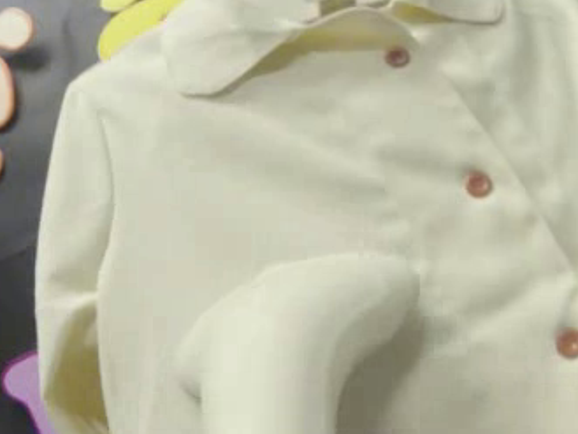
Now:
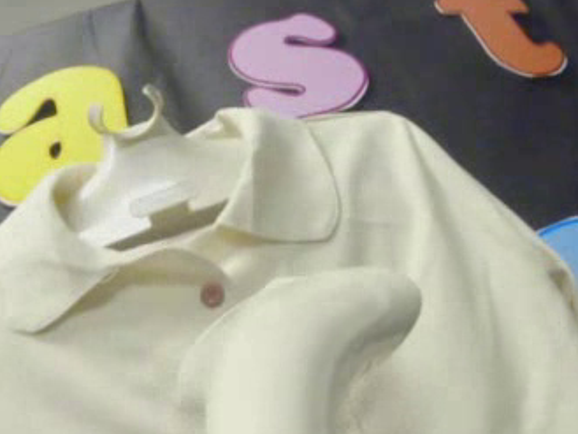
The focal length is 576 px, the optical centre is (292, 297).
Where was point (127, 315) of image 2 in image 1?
[309, 76]
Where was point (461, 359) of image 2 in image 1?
out of view
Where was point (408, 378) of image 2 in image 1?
out of view
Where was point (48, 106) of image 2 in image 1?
out of view
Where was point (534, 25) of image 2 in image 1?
out of view
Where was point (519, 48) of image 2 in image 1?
out of view
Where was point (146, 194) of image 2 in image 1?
out of view
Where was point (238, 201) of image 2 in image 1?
out of view
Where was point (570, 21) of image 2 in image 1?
out of view
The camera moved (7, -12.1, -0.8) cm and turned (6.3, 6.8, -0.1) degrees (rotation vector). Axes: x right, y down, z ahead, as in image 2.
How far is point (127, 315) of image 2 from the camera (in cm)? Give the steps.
Match in image 1: (309, 76)
Lens distortion: too large to triangulate
Depth ≈ 32.6 cm
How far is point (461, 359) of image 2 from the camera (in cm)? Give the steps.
Match in image 1: out of view, so can't triangulate
Depth ≈ 32.0 cm
